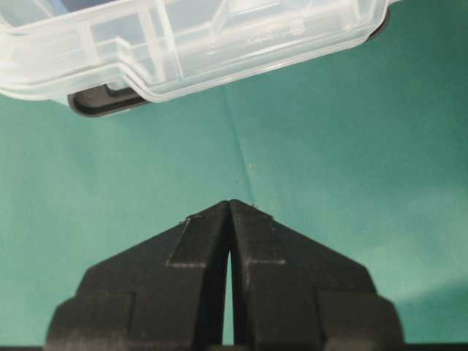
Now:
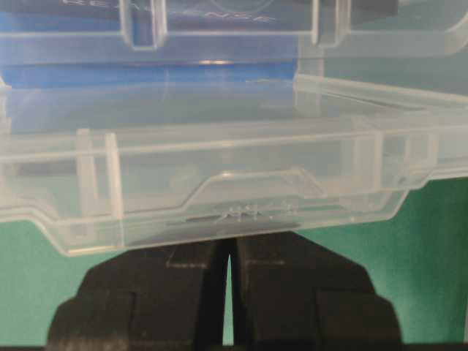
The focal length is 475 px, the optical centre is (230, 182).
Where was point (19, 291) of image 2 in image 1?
[124, 228]
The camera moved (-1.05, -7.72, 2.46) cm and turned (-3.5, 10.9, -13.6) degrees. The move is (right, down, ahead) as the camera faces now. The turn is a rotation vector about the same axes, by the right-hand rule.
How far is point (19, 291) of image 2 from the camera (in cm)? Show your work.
Match in image 1: (124, 228)
Lens distortion: small
With the camera's turn undone = (124, 228) rotated by (3.5, -10.9, 13.6) degrees = (20, 162)
Disparity in y = 162 − 291 = -129 px
Pixels from centre = 162 − 182 = -20 px
Depth = (focal length × move down − pixels from centre × move ahead) ÷ disparity = (475 × (-7.72) − (-20) × 2.46) ÷ (-129) = (-3667 − (-49.2)) ÷ (-129) = -3617.8 ÷ (-129) = 28.0 cm
